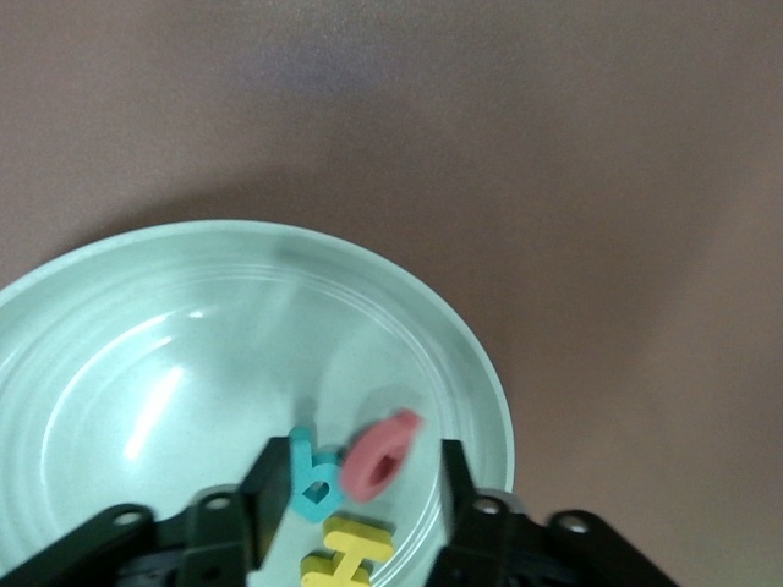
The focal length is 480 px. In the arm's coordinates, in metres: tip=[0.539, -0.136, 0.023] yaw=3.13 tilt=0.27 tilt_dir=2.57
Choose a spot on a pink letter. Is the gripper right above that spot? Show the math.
Pink letter: pixel (383, 453)
Where the gripper would land: (361, 463)
Offset right in the picture ≈ 0.008 m
Offset up in the picture ≈ 0.003 m
Picture right, in the arm's axes = (cos(yaw), sin(yaw)) = (cos(3.13), sin(3.13)) = (-1.000, 0.012)
Picture up, in the arm's axes = (-sin(yaw), cos(yaw)) = (-0.012, -1.000)
Move = offset right · picture right + offset up · picture up = 0.008 · (-1.000, 0.012) + 0.003 · (-0.012, -1.000) = (-0.008, -0.003) m
New position = tip + move = (0.539, -0.136) + (-0.008, -0.003) = (0.531, -0.139) m
Length of the move = √((-0.008)² + (-0.003)²) = 0.009 m
Lined up (within 0.02 m)? 0.009 < 0.02, so yes
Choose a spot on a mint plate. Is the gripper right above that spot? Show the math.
Mint plate: pixel (147, 355)
Where the gripper would land: (361, 463)
Offset right in the picture ≈ -0.071 m
Offset up in the picture ≈ 0.044 m
Picture right, in the arm's axes = (cos(yaw), sin(yaw)) = (cos(3.13), sin(3.13)) = (-1.000, 0.012)
Picture up, in the arm's axes = (-sin(yaw), cos(yaw)) = (-0.012, -1.000)
Move = offset right · picture right + offset up · picture up = -0.071 · (-1.000, 0.012) + 0.044 · (-0.012, -1.000) = (0.070, -0.045) m
New position = tip + move = (0.539, -0.136) + (0.070, -0.045) = (0.609, -0.181) m
Length of the move = √(0.070² + (-0.045)²) = 0.083 m
Lined up (within 0.02 m)? 0.083 ≥ 0.02, so no
